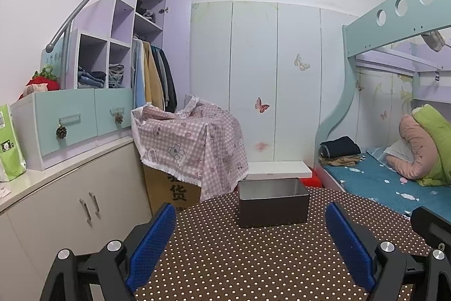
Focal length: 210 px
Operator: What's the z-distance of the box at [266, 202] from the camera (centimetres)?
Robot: 39 centimetres.
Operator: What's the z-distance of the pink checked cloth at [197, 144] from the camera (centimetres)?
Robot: 101 centimetres.
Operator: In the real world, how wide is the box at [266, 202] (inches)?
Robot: 6 inches.
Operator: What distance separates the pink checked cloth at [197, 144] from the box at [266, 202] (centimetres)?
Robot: 70 centimetres.
